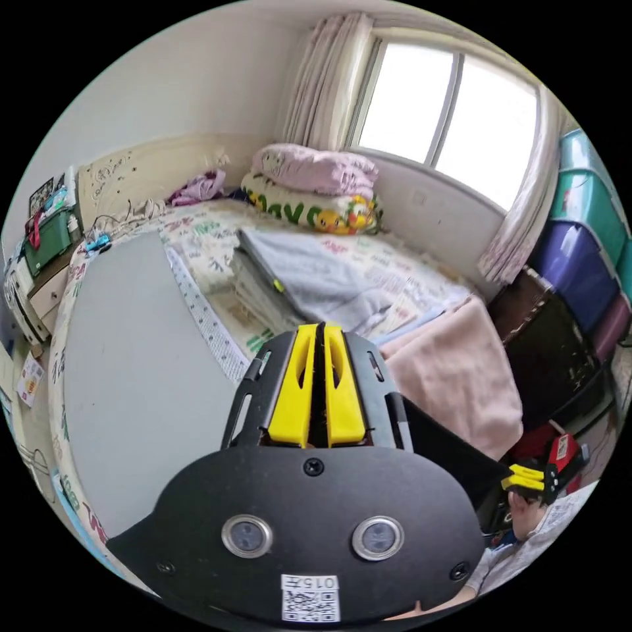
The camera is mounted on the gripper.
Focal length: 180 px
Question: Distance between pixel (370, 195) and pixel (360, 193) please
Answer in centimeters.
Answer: 13.5 cm

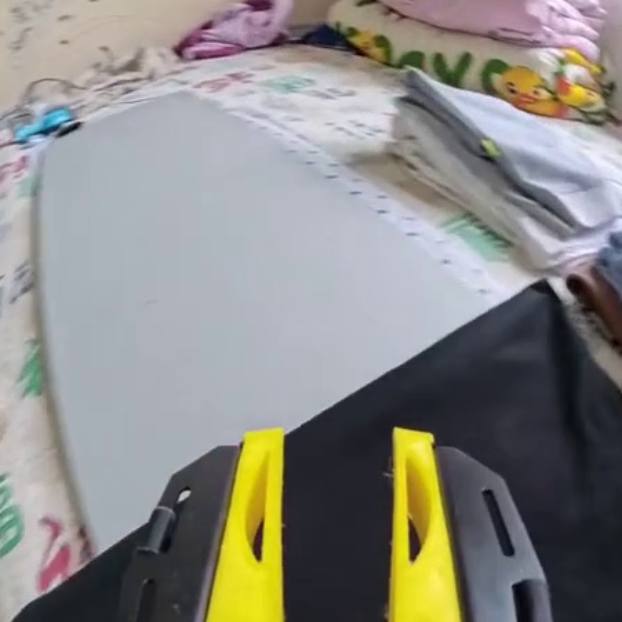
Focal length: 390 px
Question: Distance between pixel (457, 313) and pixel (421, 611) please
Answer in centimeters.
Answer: 38.4 cm

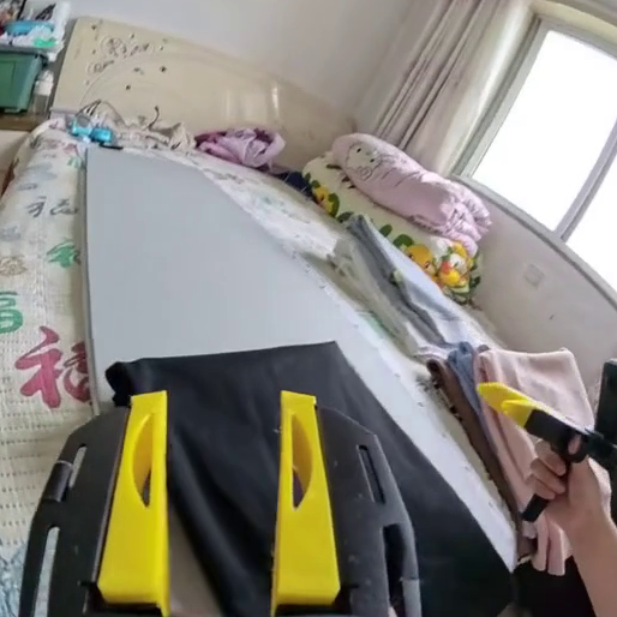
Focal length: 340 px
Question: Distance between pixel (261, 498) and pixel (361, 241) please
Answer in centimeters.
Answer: 76.0 cm

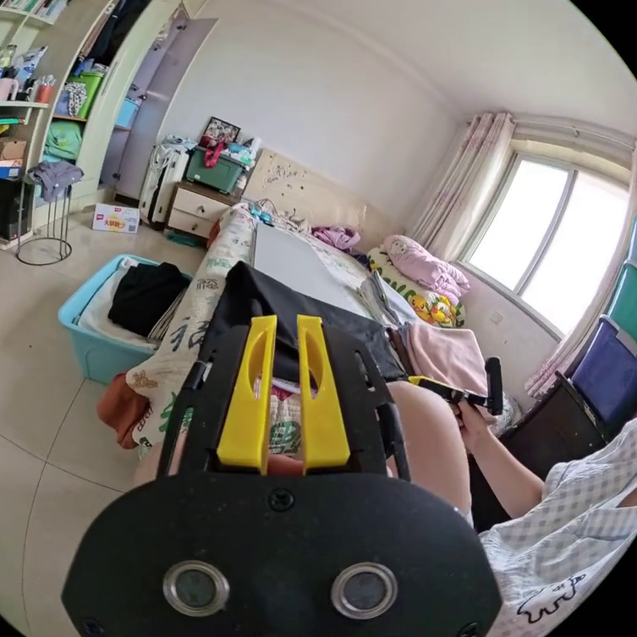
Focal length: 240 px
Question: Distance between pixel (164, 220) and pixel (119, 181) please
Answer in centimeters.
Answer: 94.5 cm

